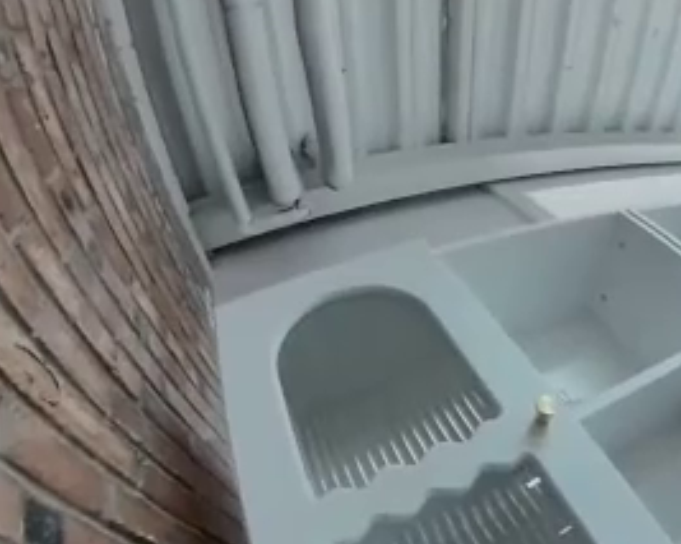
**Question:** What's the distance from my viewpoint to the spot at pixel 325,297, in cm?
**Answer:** Depth: 48.1 centimetres.

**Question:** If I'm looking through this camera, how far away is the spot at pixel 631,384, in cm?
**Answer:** Close to 30.0 centimetres.

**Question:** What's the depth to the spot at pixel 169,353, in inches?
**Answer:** I'd say 25.0 inches.

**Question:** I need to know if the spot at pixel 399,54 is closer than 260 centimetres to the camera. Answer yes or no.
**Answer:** Yes

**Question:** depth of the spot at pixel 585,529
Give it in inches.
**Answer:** The camera is 7.8 inches from the spot at pixel 585,529.

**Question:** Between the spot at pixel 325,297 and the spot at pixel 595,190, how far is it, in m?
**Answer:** They're about 1.553 metres apart.

